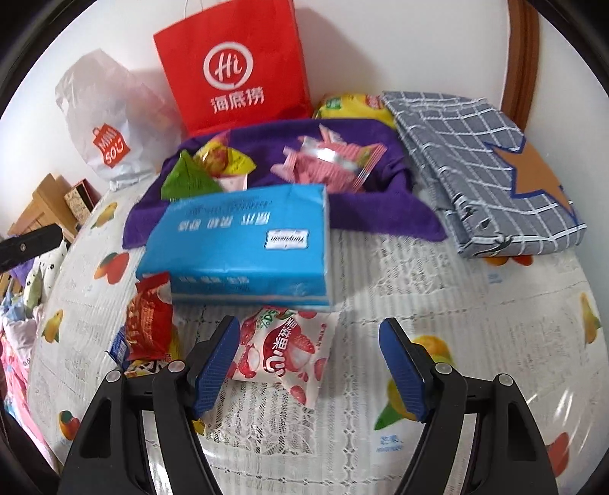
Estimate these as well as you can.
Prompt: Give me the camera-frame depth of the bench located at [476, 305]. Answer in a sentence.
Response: The bench located at [476, 305] has a depth from the camera of 6.2 inches.

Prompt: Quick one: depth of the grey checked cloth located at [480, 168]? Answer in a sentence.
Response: The z-distance from the camera to the grey checked cloth located at [480, 168] is 9.0 inches.

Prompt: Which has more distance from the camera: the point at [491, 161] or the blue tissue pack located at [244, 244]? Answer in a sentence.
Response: Between the blue tissue pack located at [244, 244] and the point at [491, 161], the object deeper in the scene is the point at [491, 161].

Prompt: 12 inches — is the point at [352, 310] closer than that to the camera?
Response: Yes.

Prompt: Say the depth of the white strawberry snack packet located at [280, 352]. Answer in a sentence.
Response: The white strawberry snack packet located at [280, 352] has a depth from the camera of 5.5 inches.

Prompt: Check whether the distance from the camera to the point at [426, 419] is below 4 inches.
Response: Yes.

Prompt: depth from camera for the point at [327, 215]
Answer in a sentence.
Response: Along the camera's viewing axis, the point at [327, 215] is 6.6 inches out.

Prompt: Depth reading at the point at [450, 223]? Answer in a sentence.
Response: In this image, the depth of the point at [450, 223] is roughly 7.9 inches.

